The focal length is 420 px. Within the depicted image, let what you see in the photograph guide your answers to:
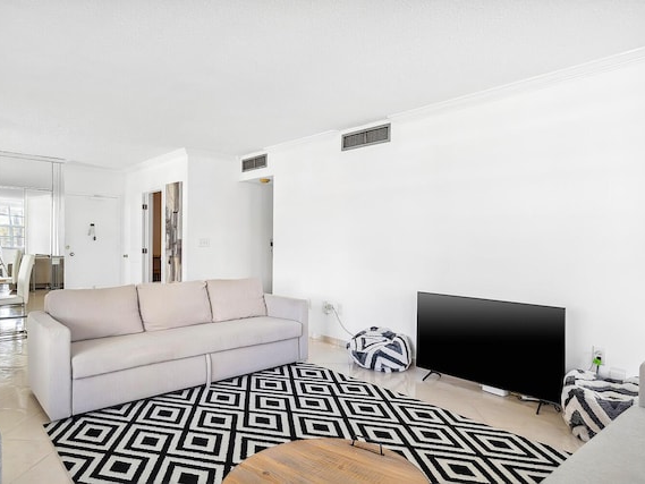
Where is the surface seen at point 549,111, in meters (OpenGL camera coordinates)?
(1.74, 1.00, -3.27)

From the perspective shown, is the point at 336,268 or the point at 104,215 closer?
the point at 336,268

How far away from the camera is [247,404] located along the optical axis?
10.0ft

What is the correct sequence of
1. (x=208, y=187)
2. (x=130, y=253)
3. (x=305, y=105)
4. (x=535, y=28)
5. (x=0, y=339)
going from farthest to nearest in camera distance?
(x=130, y=253) → (x=208, y=187) → (x=0, y=339) → (x=305, y=105) → (x=535, y=28)

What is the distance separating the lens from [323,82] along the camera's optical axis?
132 inches

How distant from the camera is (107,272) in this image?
25.0 ft

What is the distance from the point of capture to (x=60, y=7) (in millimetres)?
2250

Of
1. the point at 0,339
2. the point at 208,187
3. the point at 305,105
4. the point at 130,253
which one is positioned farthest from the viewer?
the point at 130,253

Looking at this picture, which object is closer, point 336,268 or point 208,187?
point 336,268

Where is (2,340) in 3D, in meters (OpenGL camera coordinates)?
(-3.78, -1.17, -4.85)

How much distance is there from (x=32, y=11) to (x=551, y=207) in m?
3.64

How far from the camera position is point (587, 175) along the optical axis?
3075mm

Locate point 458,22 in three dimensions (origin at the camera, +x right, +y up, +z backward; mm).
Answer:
(784, 1270, -2437)

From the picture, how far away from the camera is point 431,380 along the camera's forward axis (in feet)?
12.2

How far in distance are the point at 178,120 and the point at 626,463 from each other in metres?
4.48

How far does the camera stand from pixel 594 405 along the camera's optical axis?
2.51m

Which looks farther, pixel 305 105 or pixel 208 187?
pixel 208 187

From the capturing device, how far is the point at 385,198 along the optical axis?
439cm

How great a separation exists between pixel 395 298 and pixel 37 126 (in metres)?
4.46

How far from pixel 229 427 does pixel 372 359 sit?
1645 millimetres

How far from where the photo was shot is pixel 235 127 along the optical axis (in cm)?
473

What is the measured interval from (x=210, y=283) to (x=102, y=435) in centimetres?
172

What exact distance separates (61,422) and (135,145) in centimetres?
402
